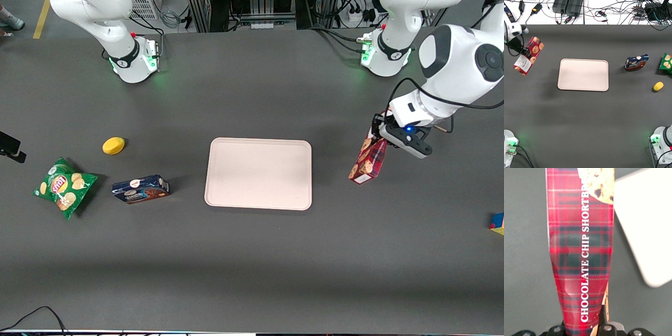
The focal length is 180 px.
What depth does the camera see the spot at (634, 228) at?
41.1cm or so.
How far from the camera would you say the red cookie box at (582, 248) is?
10.3cm from the camera.
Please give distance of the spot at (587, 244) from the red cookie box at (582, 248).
Close to 0.4cm.
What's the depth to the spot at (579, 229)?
Depth: 10.1cm.
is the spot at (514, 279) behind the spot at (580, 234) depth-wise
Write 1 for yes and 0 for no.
1
